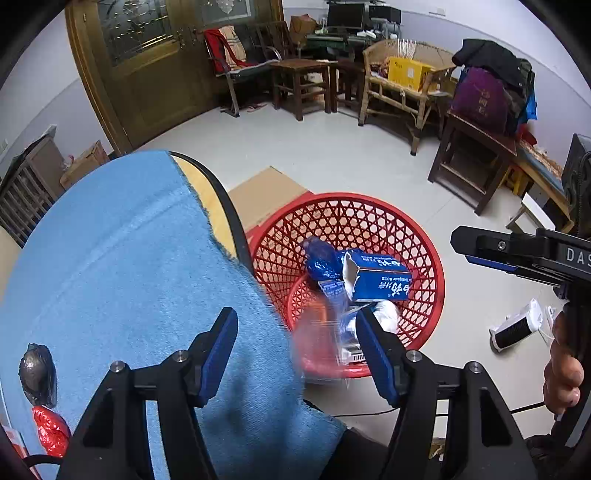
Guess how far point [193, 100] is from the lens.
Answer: About 188.3 cm.
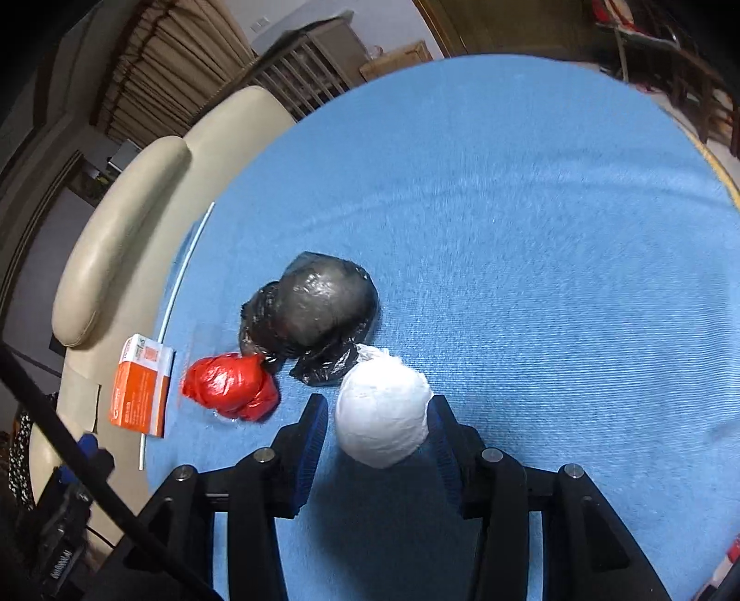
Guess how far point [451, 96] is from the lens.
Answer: About 25.3 cm.
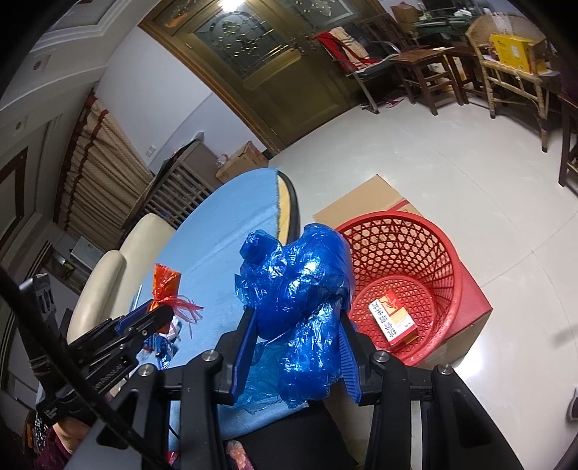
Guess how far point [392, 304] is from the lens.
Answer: About 29.8 cm.
